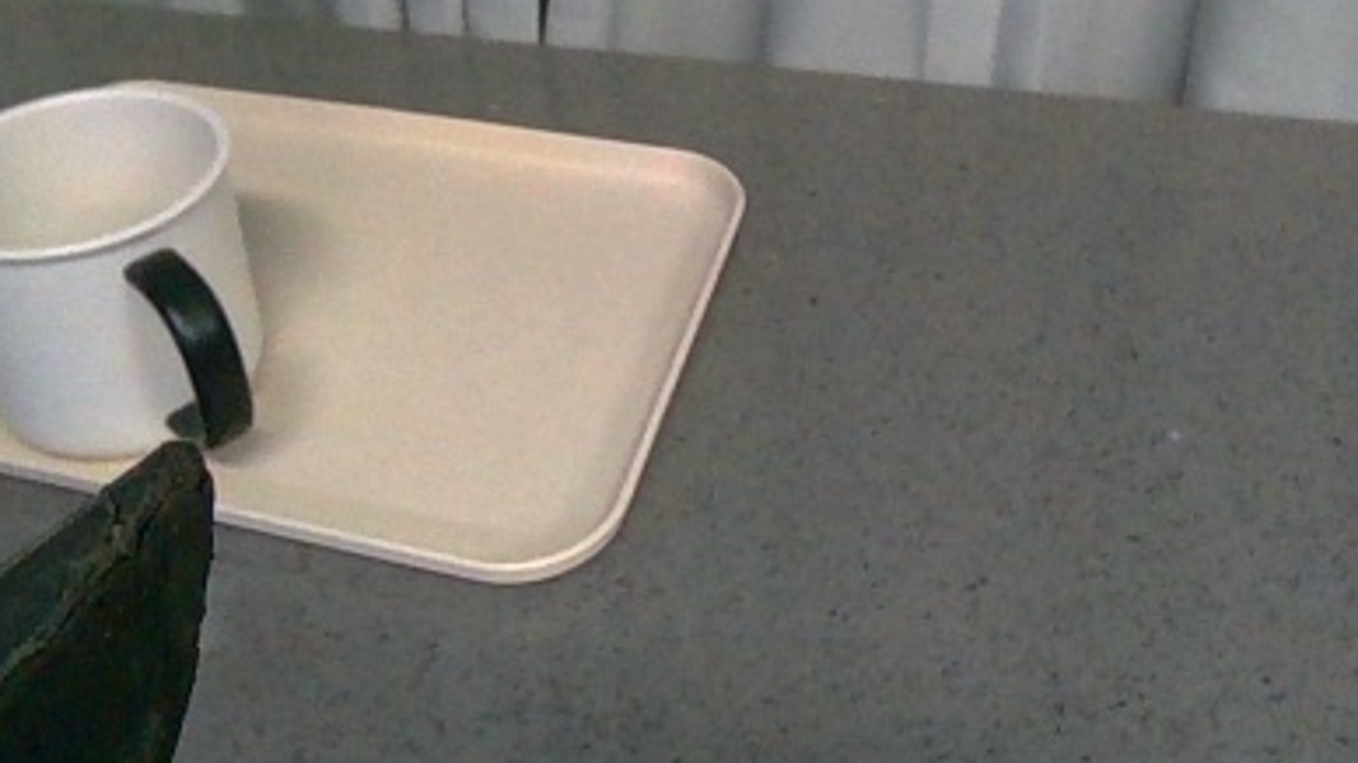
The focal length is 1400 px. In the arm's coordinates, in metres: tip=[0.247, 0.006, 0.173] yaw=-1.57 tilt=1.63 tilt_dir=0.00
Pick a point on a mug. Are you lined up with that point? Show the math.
Mug: pixel (141, 362)
Spot straight below the gripper: below the image
Gap right in the image ~ -0.171 m
Gap up in the image ~ 0.265 m
Image right, in the arm's axes = (cos(yaw), sin(yaw)) = (cos(-1.57), sin(-1.57)) = (0.001, -1.000)
Image up, in the arm's axes = (-sin(yaw), cos(yaw)) = (1.000, 0.001)
Move = gap right * image right + gap up * image up = -0.171 * (0.001, -1.000) + 0.265 * (1.000, 0.001) = (0.265, 0.171) m
Goal = tip + move = (0.247, 0.006) + (0.265, 0.171) = (0.512, 0.177) m
Length of the move = sqrt(0.265**2 + 0.171**2) = 0.315 m
Lined up (within 0.02 m)? 0.315 >= 0.02, so no
